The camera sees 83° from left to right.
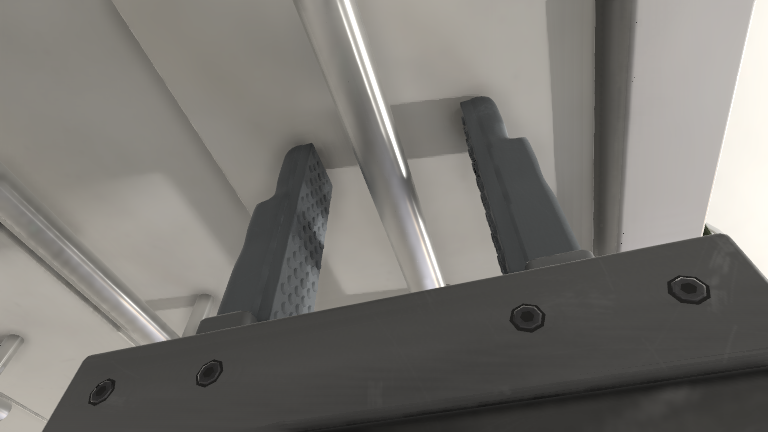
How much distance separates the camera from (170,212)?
8.11 inches

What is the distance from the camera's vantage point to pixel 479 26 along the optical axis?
127 millimetres

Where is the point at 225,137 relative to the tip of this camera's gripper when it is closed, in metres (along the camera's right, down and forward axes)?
(-0.057, -0.003, -0.002)

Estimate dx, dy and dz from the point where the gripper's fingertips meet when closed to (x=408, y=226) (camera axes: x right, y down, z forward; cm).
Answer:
(0.4, 2.7, -3.4)

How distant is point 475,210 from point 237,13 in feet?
0.347

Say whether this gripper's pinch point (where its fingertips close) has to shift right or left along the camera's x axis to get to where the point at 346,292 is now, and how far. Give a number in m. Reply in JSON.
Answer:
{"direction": "left", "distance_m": 0.020}

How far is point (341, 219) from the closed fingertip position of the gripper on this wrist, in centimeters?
3.9

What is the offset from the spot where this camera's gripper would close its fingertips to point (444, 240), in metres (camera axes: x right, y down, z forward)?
(0.022, 0.034, 0.029)

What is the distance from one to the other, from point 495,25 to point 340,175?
71 mm

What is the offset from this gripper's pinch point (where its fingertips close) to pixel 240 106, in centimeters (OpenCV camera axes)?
(-5.0, -1.2, -1.0)

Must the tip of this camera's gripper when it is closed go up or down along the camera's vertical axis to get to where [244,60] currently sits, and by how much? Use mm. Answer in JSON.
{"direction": "up", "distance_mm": 23}

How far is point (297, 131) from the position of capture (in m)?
0.149

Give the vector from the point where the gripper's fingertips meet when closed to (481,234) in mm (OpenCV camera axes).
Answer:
(37, 32, 27)

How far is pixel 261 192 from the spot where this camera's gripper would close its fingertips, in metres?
0.053

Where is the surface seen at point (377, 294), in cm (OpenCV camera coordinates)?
(-0.3, 3.6, 20.4)

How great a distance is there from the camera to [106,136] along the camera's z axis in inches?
7.08

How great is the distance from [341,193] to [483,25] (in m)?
0.076

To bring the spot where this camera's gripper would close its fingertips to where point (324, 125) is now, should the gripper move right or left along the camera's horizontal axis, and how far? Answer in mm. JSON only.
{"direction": "left", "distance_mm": 23}

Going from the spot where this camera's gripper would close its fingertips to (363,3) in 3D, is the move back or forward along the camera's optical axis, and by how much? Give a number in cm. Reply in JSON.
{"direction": "back", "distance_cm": 3.0}

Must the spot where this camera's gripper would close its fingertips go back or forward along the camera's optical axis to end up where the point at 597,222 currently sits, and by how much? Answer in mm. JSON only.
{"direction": "forward", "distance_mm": 32}
